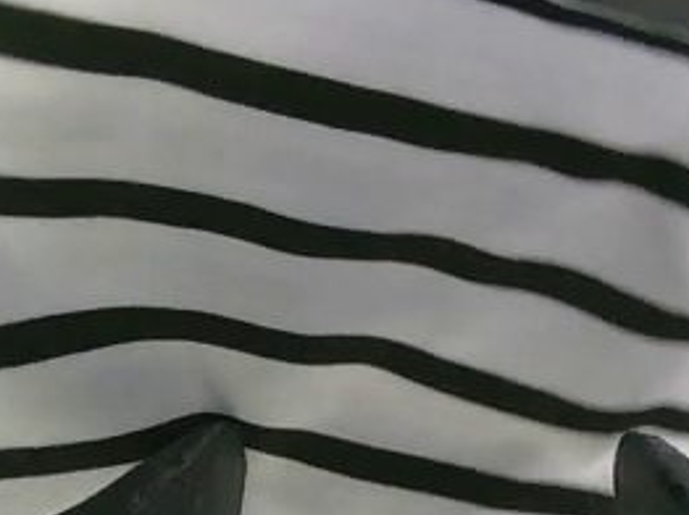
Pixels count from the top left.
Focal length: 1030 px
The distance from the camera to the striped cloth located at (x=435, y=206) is 5.5 inches.
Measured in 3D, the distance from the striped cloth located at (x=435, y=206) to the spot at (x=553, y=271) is 0.8 inches.
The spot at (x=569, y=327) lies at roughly 5.9 inches from the camera.
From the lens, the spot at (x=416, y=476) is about 6.1 inches away.
